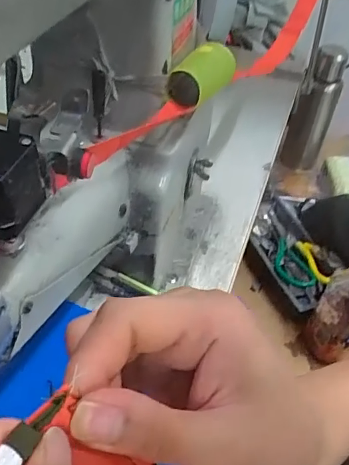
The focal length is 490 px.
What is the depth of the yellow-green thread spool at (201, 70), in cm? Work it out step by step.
Endpoints: (170, 98), (231, 51)
Physical size ≈ 6.8 cm
Size in the image = √((231 - 170)² + (98 - 51)²) = 77 px
Depth = focal length · physical size / size in the image = 490 · 6.8 / 77 = 43.3 cm
